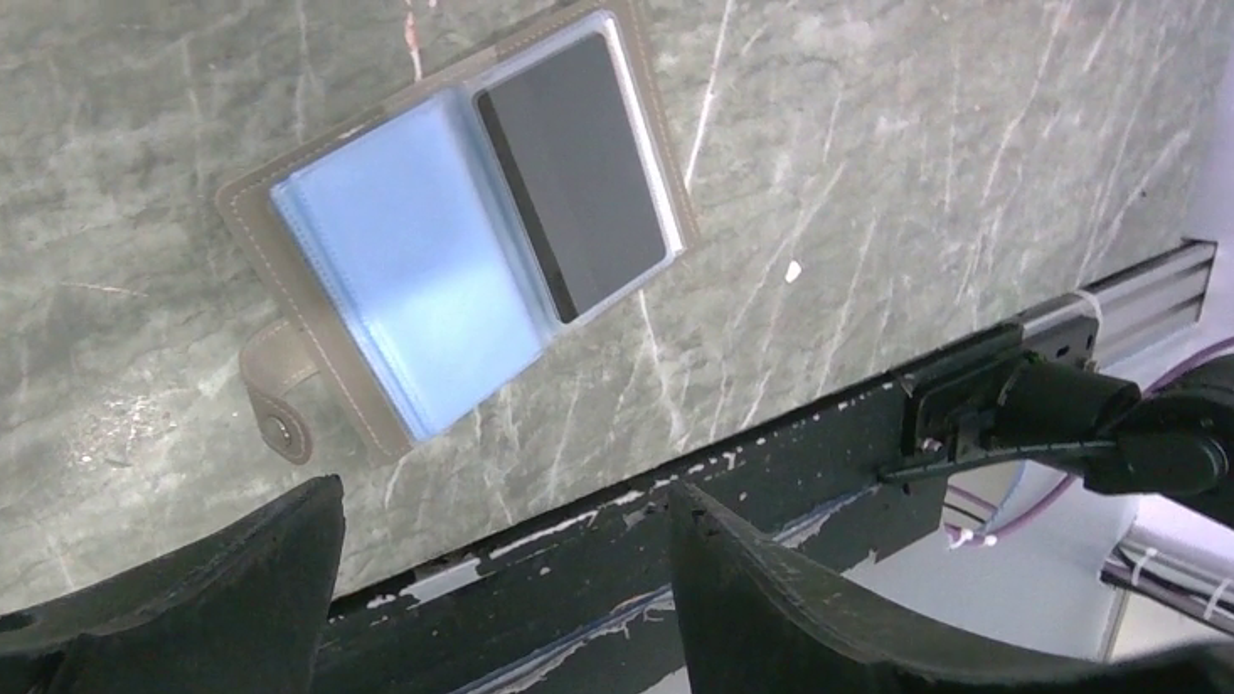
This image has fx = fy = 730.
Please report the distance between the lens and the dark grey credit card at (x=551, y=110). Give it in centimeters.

~24.1 cm

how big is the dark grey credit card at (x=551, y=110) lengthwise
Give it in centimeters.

~8.4 cm

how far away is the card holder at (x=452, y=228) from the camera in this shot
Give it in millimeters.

~234 mm

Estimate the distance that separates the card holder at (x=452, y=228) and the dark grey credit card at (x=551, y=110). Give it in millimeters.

~52 mm

